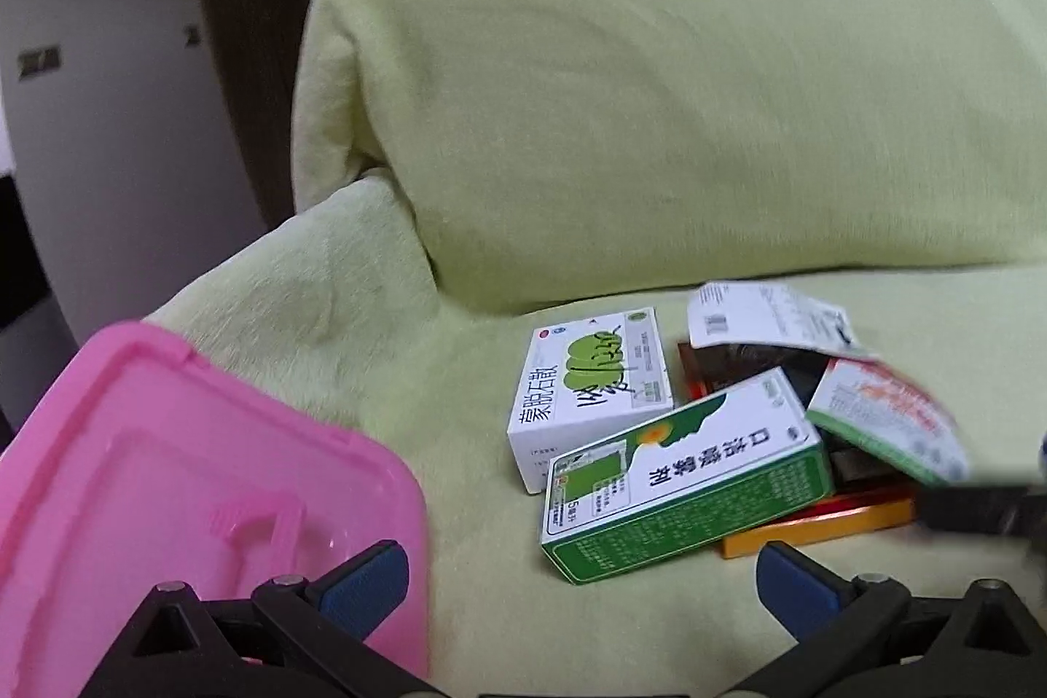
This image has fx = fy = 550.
Please estimate the real-world length of the green-and-white box near column 738, row 458, taking its longest visible dimension. (Unit: m) Answer: 0.110m
Please report the distance between the lens and the pink lid near column 151, row 468. (Unit: m) Answer: 0.154m
